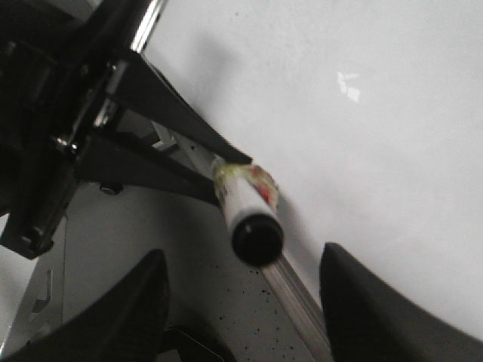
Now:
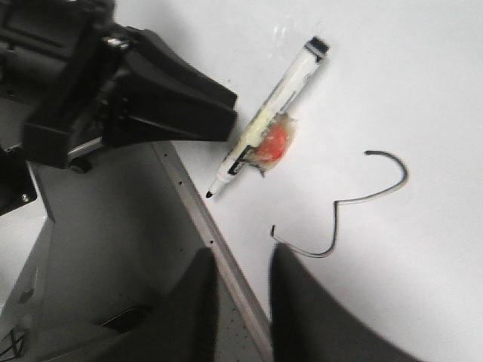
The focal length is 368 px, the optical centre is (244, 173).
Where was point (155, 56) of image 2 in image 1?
moved
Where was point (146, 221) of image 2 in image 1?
[178, 239]
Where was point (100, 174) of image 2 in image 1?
[132, 194]
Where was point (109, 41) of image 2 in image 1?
moved
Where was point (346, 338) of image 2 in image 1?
on the gripper
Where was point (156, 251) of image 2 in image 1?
[190, 269]
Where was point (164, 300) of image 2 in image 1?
on the gripper
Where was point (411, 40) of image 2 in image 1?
out of view
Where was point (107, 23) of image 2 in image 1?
moved
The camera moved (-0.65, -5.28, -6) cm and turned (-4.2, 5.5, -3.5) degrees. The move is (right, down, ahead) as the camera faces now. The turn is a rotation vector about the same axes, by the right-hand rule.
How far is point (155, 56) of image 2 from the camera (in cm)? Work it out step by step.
Match in image 1: it moved, so can't triangulate
Depth ≈ 19.7 cm
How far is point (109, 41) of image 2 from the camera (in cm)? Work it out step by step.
Match in image 1: it moved, so can't triangulate
Depth ≈ 19.3 cm
